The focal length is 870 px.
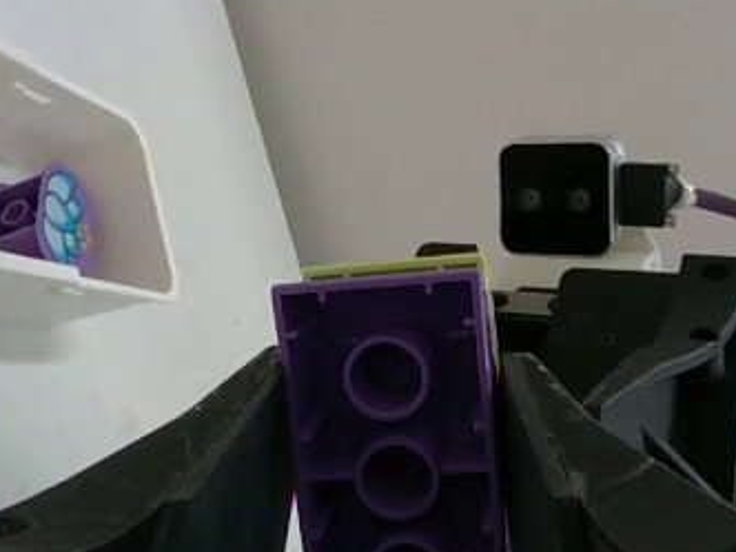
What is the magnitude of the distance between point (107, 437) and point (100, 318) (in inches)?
2.61

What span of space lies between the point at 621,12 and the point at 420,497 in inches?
29.32

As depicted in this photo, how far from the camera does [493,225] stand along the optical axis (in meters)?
0.81

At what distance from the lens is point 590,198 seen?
0.30 meters

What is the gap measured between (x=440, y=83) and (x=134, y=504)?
776 millimetres

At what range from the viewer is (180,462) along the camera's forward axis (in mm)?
95

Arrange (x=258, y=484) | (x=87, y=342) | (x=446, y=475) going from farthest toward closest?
(x=87, y=342)
(x=446, y=475)
(x=258, y=484)

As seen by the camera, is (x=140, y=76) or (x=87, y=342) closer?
(x=87, y=342)

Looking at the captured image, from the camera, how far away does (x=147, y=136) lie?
0.60 meters

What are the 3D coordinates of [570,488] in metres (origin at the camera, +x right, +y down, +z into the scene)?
(0.020, 0.021, 0.084)

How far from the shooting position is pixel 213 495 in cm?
8.9

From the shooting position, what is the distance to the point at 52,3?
531mm

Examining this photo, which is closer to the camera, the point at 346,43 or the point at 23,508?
the point at 23,508

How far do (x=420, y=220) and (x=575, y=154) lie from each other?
0.52m

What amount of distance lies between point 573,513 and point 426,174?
2.485ft

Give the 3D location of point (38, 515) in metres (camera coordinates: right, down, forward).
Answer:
(-0.029, 0.021, 0.080)

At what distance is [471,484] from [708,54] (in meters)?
0.73

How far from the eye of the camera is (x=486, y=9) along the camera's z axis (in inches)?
32.17

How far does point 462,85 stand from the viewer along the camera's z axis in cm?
82.0

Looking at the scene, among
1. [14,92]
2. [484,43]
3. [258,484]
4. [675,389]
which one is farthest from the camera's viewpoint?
[484,43]

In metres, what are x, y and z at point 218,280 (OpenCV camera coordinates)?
(-0.105, 0.003, 0.628)

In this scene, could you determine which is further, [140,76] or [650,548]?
[140,76]

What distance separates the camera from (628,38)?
0.78 m
